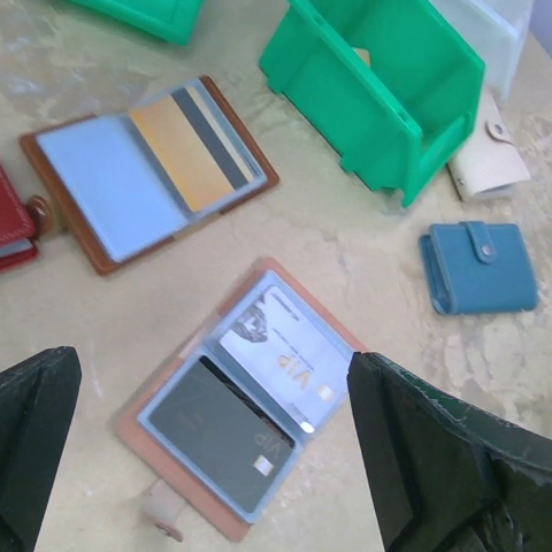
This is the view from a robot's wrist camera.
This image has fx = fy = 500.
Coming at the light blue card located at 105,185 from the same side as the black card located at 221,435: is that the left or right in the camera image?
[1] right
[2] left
1

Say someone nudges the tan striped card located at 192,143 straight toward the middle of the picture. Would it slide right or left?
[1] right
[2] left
1

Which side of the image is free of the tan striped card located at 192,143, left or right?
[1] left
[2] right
2

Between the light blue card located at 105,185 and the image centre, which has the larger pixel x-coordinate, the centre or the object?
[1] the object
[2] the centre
2

